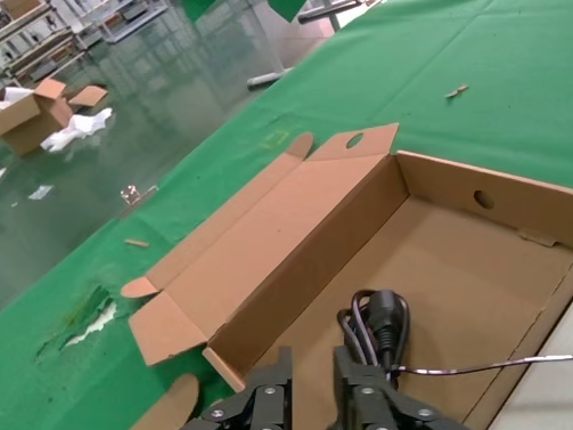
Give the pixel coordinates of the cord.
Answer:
(377, 322)

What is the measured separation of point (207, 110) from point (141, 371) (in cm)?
265.3

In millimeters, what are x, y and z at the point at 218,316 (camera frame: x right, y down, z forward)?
(-56, 83, 372)

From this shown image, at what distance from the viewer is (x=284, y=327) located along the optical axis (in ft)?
1.277

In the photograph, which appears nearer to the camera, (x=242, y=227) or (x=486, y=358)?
(x=486, y=358)

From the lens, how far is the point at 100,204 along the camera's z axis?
2615 mm

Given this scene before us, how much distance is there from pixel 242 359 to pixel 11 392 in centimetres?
30.3

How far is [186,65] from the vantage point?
3.876 metres

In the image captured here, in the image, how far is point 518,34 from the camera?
558mm

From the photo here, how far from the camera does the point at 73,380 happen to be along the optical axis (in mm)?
470

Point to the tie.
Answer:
(550, 358)

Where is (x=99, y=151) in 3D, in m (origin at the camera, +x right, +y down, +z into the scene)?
(-1.354, -0.465, 3.255)

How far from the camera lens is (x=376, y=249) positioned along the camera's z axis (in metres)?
0.411

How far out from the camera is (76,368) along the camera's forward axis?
1.576 ft

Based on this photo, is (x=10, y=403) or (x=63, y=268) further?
(x=63, y=268)

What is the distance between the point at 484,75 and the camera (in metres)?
0.528

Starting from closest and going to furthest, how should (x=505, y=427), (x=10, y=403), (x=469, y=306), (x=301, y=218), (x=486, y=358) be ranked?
(x=505, y=427), (x=486, y=358), (x=469, y=306), (x=301, y=218), (x=10, y=403)

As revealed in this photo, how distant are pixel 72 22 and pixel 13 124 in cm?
340.6

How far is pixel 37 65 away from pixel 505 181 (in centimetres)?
699.3
